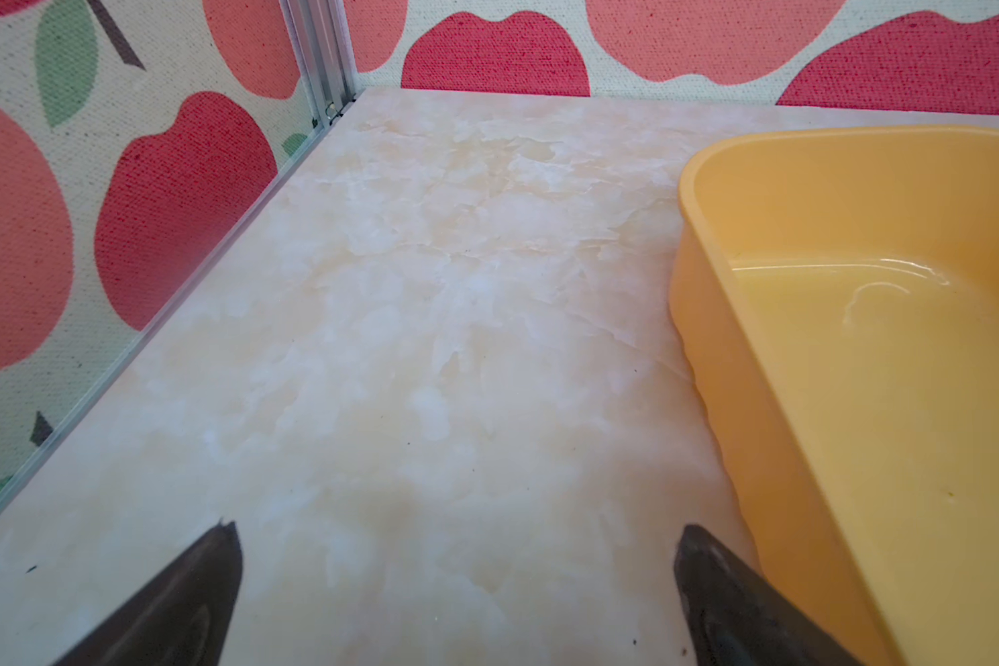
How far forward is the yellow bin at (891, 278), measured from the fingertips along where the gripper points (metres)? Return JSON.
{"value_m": 0.132}

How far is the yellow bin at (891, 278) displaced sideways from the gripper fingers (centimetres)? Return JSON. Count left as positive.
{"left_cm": -21.3}

